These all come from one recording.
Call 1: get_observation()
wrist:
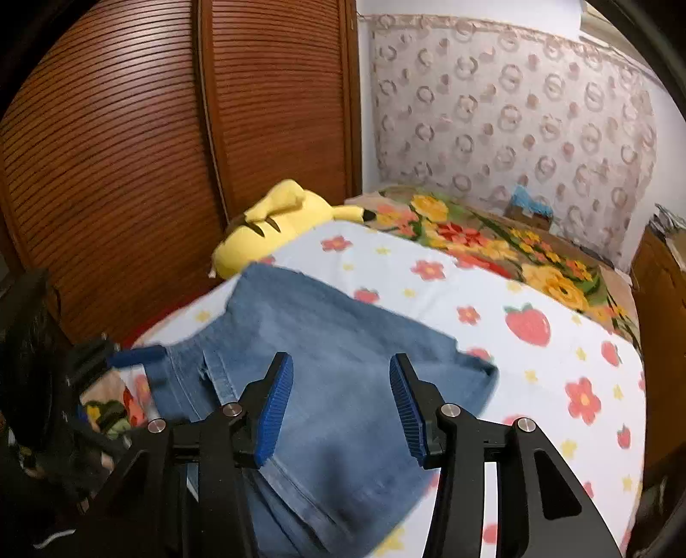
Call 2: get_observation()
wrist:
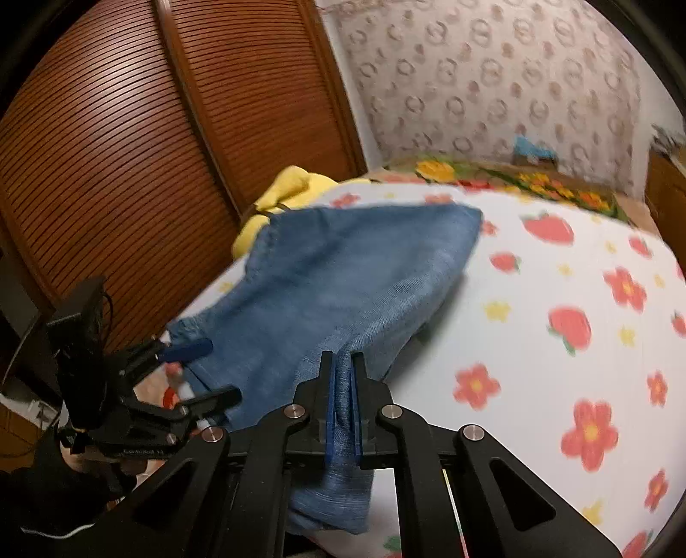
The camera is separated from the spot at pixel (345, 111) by 113.0 centimetres.
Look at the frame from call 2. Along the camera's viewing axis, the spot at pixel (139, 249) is 64.7 centimetres out.
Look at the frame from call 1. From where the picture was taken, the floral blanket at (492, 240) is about 101.5 centimetres away.
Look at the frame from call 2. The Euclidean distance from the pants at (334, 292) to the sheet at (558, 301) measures 24.3 centimetres.
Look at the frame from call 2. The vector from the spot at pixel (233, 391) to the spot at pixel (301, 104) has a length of 114.6 centimetres.
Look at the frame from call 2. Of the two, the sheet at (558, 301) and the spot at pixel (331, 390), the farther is the sheet at (558, 301).
